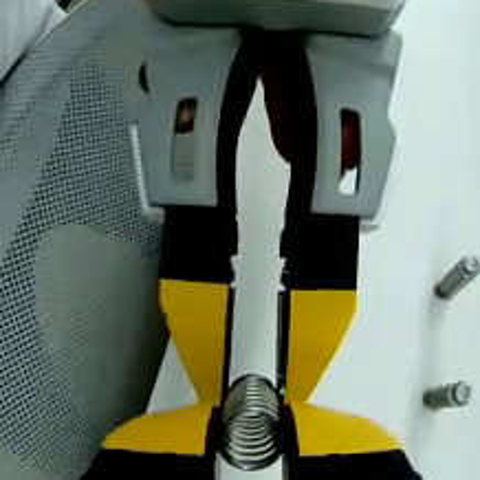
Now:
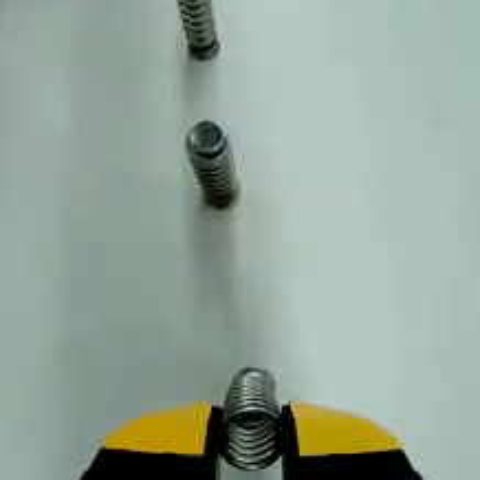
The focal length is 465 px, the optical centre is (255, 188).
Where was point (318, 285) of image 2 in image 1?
[470, 470]
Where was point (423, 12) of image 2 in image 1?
out of view
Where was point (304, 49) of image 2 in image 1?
out of view
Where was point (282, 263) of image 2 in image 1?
[455, 453]
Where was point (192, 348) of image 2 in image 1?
out of view
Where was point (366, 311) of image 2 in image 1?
out of view
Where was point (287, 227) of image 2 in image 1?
[464, 432]
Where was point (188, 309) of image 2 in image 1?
hidden
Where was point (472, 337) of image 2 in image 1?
out of view
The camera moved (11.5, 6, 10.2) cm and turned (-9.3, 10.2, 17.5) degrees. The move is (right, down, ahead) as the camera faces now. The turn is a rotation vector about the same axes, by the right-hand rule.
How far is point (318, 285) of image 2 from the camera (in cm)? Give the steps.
Same point in image 1: (470, 470)
Lens distortion: too large to triangulate
Depth ~ 19.5 cm
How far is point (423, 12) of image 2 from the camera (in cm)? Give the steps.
Same point in image 1: out of view, so can't triangulate
Depth ~ 24.5 cm
